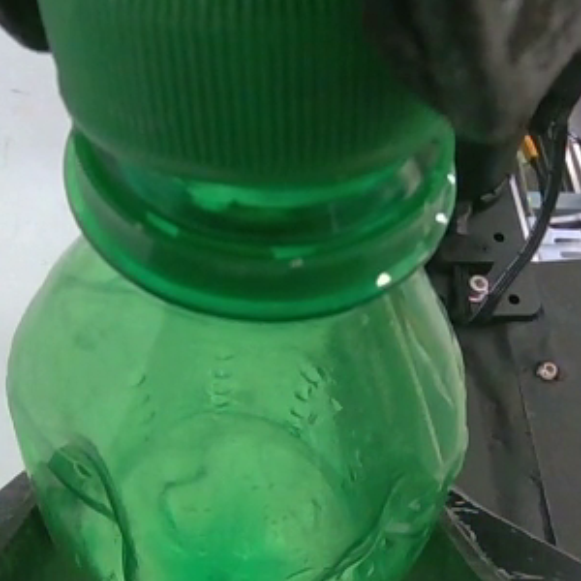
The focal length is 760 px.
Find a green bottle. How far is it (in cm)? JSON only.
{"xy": [235, 363], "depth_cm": 7.8}
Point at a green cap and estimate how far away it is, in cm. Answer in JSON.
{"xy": [214, 57], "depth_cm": 4.9}
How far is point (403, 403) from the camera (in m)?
0.087
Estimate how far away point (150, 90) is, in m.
0.052
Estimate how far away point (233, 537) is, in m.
0.086
